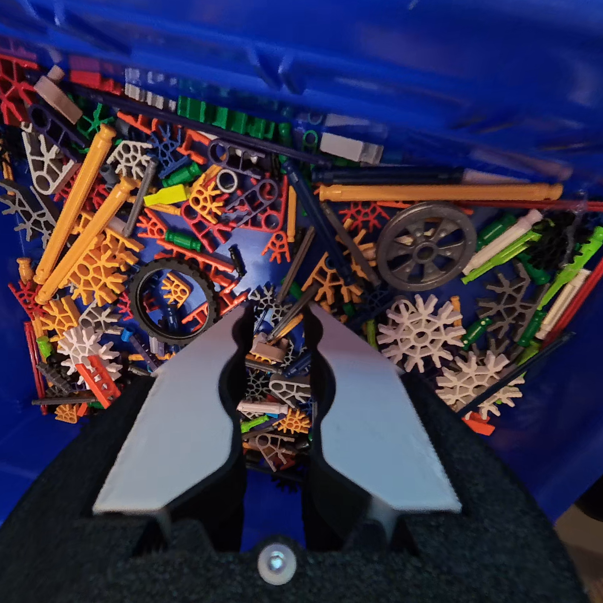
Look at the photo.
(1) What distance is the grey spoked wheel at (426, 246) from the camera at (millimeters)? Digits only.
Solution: 151
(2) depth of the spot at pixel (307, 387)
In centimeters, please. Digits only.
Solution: 17.8
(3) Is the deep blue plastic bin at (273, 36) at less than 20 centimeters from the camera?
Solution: yes
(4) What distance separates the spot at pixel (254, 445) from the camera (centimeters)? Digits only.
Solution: 20.3
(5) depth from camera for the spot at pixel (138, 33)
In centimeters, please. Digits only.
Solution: 8.1
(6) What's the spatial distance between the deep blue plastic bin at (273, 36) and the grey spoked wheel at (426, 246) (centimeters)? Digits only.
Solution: 10.4
